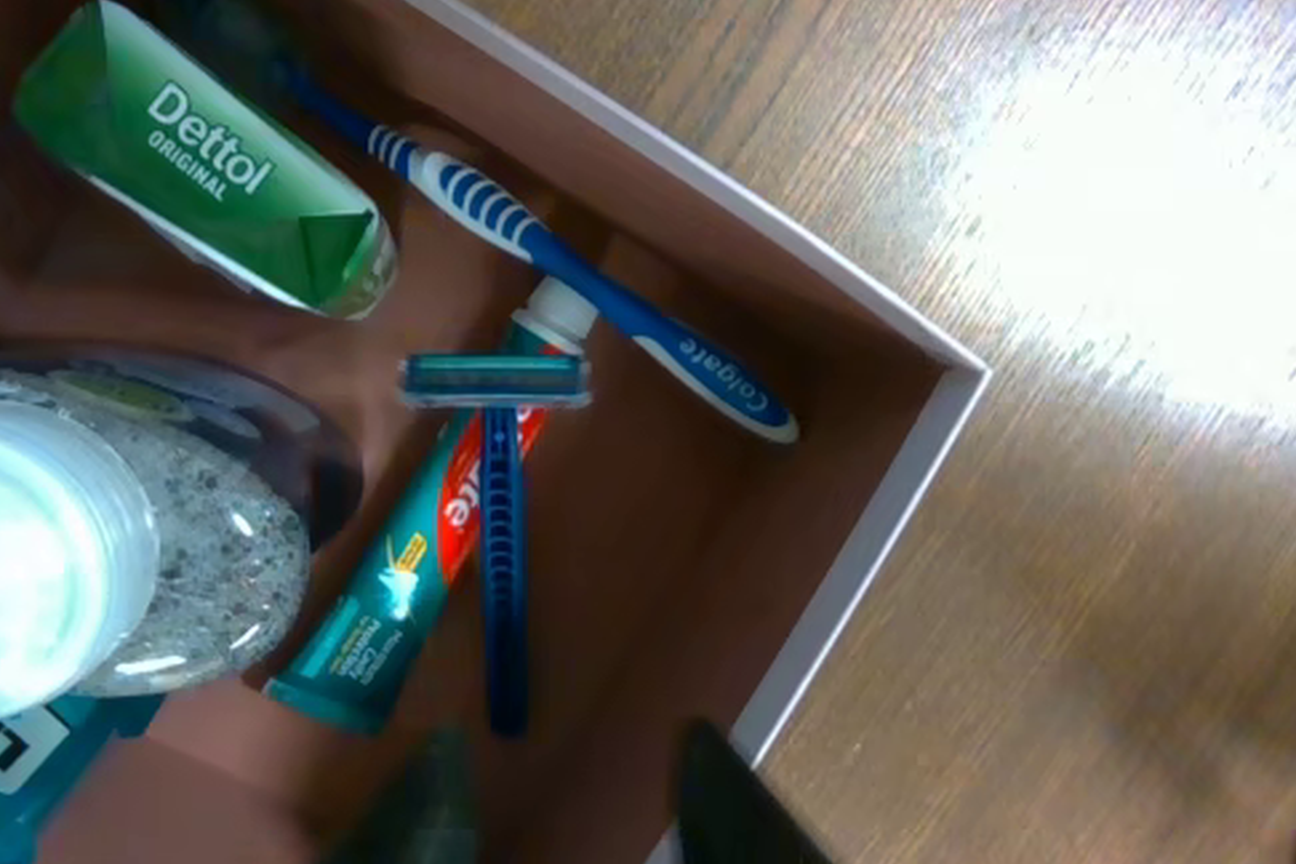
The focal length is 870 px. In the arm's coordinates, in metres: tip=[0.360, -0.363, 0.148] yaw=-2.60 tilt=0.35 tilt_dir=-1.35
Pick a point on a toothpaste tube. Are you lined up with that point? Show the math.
Toothpaste tube: at (342, 681)
Spot straight below the gripper: (516, 517)
Error right in the picture ≈ -0.048 m
Error up in the picture ≈ -0.045 m
Picture right, in the arm's axes = (cos(yaw), sin(yaw)) = (cos(-2.60), sin(-2.60)) = (-0.857, -0.516)
Picture up, in the arm's axes = (-sin(yaw), cos(yaw)) = (0.516, -0.857)
Move = error right * picture right + error up * picture up = -0.048 * (-0.857, -0.516) + (-0.045) * (0.516, -0.857) = (0.018, 0.063) m
Goal = tip + move = (0.360, -0.363) + (0.018, 0.063) = (0.378, -0.300) m
Distance to move = sqrt(0.018^2 + 0.063^2) = 0.066 m
Lined up (within 0.02 m)? 0.066 >= 0.02, so no
